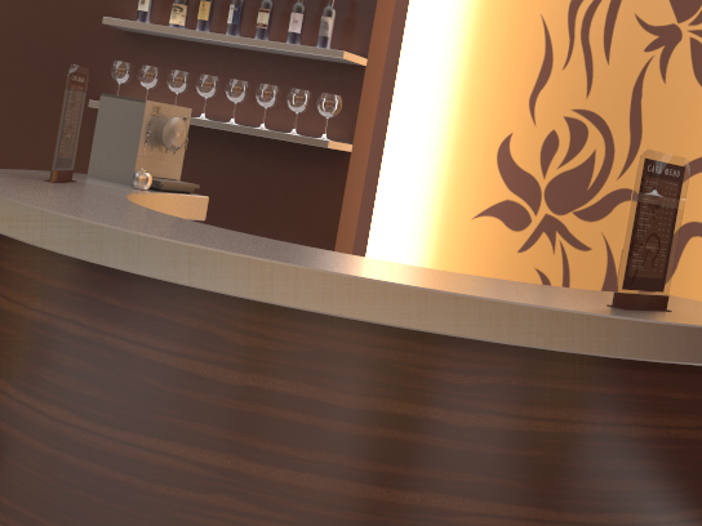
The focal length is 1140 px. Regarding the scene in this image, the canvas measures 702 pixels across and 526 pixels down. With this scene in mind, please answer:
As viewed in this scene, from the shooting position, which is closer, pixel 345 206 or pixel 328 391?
pixel 328 391

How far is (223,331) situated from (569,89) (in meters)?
3.41

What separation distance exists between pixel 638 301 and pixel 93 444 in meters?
1.43

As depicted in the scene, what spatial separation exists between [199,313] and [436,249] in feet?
11.4

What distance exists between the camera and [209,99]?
581cm

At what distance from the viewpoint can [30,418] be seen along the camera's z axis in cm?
306

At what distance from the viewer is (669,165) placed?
2.97 m

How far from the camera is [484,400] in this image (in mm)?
2721

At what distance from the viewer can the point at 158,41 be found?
5.88 m

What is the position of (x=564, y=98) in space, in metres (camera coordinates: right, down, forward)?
(1.08, -0.83, 5.71)

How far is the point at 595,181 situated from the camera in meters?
5.60

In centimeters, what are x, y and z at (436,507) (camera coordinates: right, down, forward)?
(20, 57, 274)

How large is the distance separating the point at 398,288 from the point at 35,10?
4.05 meters

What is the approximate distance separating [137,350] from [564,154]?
132 inches

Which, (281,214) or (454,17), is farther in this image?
(454,17)

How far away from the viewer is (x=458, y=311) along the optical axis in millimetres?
2636

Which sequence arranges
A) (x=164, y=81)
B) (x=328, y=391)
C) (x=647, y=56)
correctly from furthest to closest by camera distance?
(x=164, y=81) > (x=647, y=56) > (x=328, y=391)

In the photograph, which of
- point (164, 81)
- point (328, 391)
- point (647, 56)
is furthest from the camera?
point (164, 81)

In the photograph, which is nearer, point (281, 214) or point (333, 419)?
point (333, 419)

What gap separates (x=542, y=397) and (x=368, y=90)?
3058mm

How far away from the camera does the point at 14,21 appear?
6018mm

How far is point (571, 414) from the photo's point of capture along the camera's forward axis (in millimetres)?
2774

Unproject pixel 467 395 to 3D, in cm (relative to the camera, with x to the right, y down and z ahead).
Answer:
(28, 31, 271)
